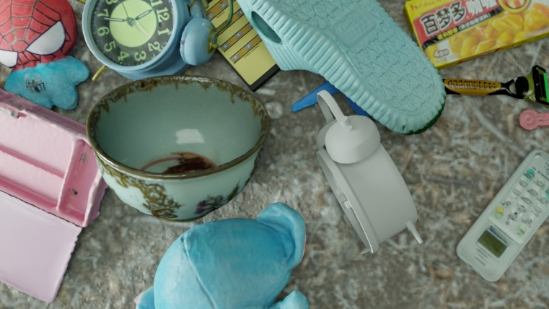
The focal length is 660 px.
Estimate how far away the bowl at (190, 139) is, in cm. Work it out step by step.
Opposite edges: (86, 127), (270, 127)
Actual size ≈ 17.2 cm
Size in pixels = 270 - 86 = 184 px
Depth = focal length × actual size / size in pixels = 660 × 17.2 / 184 = 61.7 cm
